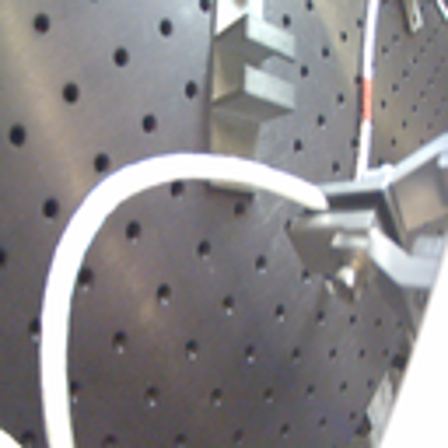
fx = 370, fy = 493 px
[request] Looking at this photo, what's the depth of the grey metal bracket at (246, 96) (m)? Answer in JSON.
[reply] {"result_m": 0.15}
